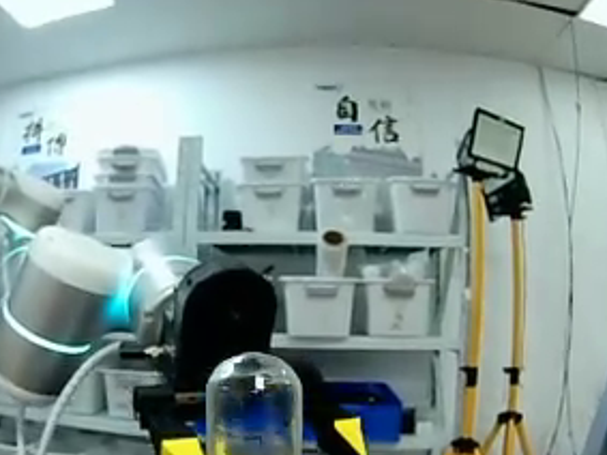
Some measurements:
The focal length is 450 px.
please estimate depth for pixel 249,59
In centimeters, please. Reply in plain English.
The z-distance from the camera to pixel 249,59 is 260.0 cm.
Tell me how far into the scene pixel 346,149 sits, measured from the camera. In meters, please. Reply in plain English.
Measured from the camera, pixel 346,149 is 2.458 m away.
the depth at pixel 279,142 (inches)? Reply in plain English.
The distance from the camera to pixel 279,142 is 97.6 in.
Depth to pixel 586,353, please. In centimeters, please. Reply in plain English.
Seen from the camera, pixel 586,353 lies at a depth of 220.6 cm.
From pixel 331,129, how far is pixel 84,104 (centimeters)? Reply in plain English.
The 3D distance between pixel 331,129 and pixel 84,104 comes to 155.8 cm.
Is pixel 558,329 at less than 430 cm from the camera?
yes
